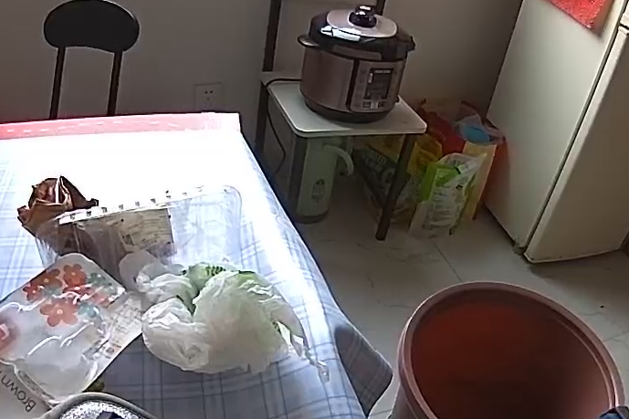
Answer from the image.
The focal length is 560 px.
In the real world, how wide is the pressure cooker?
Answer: 0.9 ft
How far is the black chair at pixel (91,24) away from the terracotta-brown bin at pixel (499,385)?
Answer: 3.6 ft
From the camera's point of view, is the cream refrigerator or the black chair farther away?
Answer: the cream refrigerator
